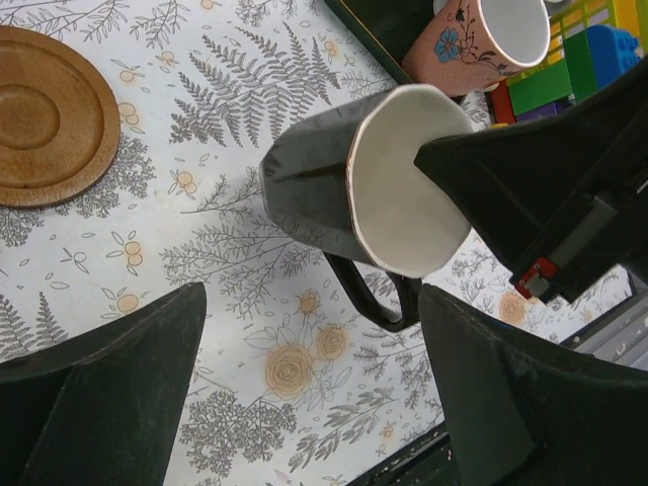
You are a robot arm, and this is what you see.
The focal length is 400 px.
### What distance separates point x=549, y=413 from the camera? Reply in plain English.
The camera depth at point x=549, y=413 is 68mm.

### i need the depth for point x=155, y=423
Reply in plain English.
The camera depth at point x=155, y=423 is 105mm.

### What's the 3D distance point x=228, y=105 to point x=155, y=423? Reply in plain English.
A string stretched from point x=228, y=105 to point x=155, y=423 would measure 253mm.

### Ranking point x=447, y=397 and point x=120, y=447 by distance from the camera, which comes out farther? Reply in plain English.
Of point x=447, y=397 and point x=120, y=447, the one with the larger depth is point x=447, y=397.

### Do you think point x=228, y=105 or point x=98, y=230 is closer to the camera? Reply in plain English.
Comparing point x=228, y=105 with point x=98, y=230, the nearer to the camera is point x=98, y=230.

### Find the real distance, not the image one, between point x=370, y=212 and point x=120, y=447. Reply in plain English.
A string stretched from point x=370, y=212 to point x=120, y=447 would measure 159mm.

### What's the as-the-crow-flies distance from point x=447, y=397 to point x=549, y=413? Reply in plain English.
The real-world distance between point x=447, y=397 and point x=549, y=413 is approximately 55mm.

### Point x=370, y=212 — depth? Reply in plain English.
The distance between the lens and point x=370, y=212 is 214mm.

